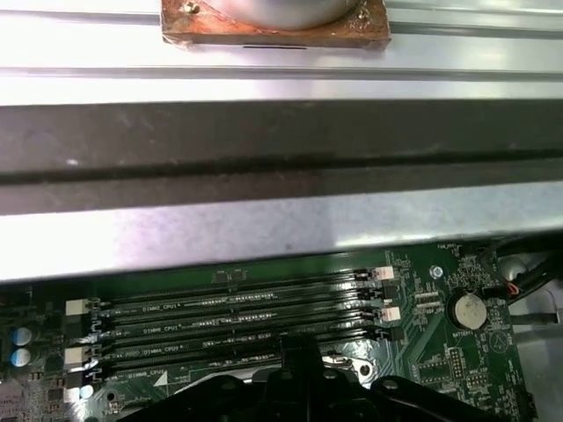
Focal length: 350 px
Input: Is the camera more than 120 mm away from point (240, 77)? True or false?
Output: True
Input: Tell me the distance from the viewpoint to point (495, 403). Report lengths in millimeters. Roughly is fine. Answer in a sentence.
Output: The range from the camera to point (495, 403) is 194 mm.
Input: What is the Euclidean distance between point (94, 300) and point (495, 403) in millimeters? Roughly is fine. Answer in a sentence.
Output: Measured point to point, point (94, 300) and point (495, 403) are 220 mm apart.
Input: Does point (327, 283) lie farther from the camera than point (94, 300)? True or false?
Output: True
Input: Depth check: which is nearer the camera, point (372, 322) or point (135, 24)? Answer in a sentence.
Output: Comparing how far point (372, 322) and point (135, 24) are from the camera, the nearer is point (372, 322).
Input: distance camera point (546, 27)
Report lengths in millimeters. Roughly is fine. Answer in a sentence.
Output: Point (546, 27) lies at roughly 283 mm from the camera.
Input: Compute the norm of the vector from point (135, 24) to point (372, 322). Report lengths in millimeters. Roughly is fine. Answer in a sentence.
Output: A string stretched from point (135, 24) to point (372, 322) would measure 235 mm.
